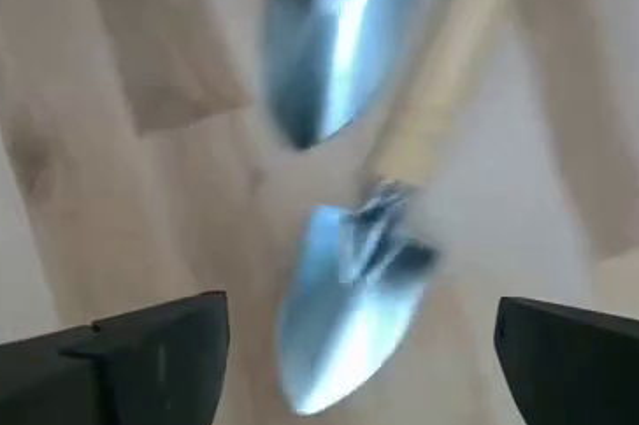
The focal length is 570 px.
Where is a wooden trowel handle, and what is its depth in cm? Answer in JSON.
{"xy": [437, 86], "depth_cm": 19.1}
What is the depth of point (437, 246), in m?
0.193
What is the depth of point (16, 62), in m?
0.190
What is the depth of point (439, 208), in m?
0.193
